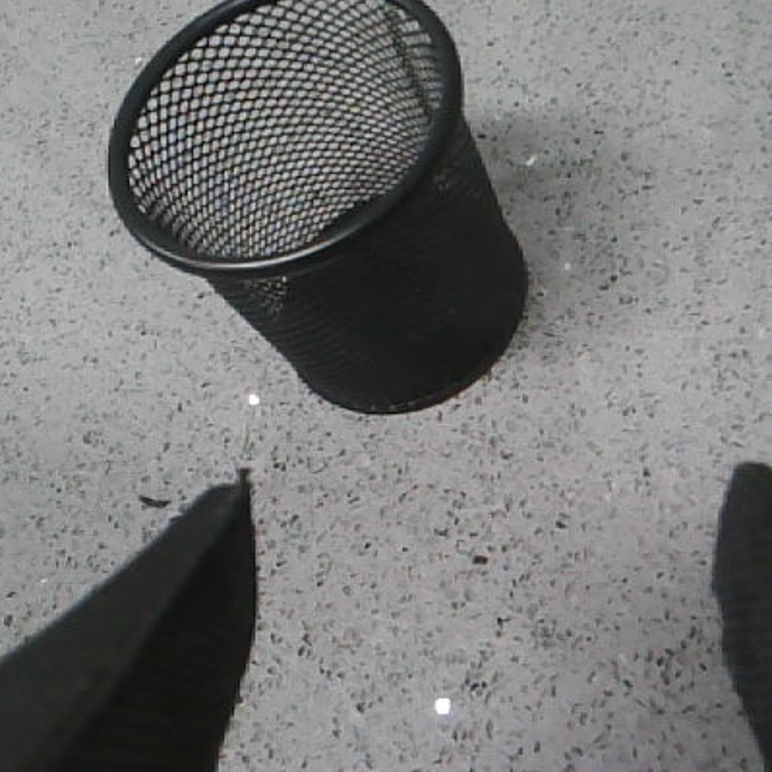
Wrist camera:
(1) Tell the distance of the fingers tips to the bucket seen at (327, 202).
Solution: About 0.211 m straight-line.
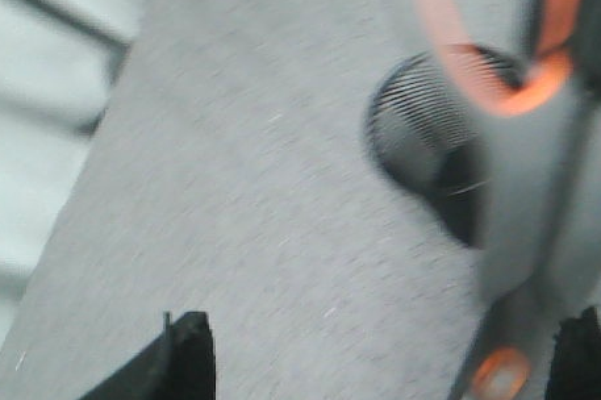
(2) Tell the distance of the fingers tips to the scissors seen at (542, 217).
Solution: About 0.052 m straight-line.
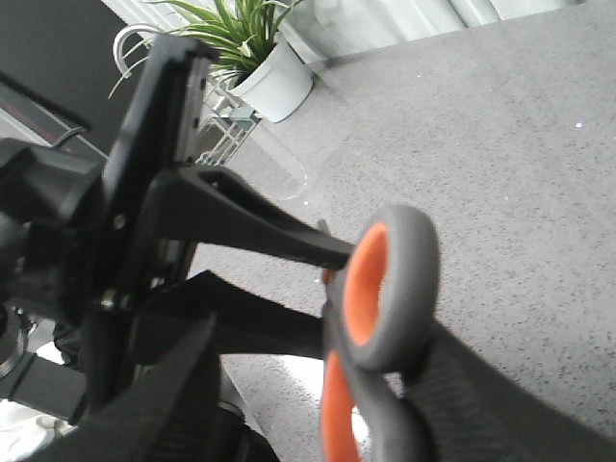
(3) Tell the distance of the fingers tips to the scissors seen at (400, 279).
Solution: About 0.039 m straight-line.
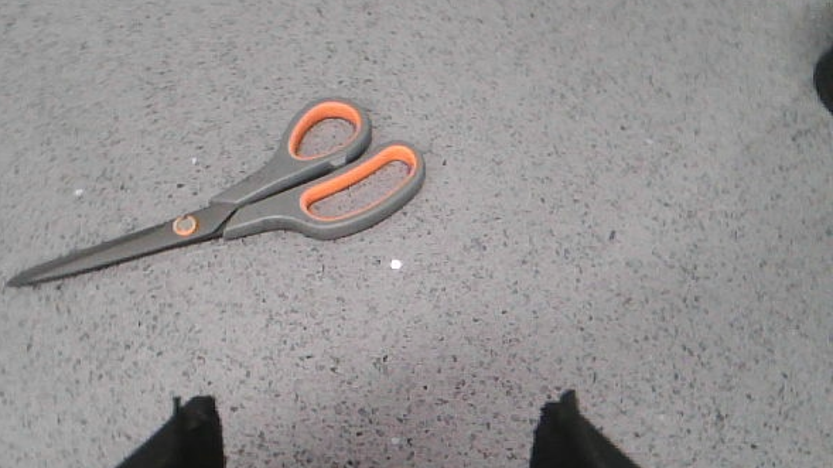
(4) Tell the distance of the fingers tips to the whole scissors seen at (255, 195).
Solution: About 0.235 m straight-line.
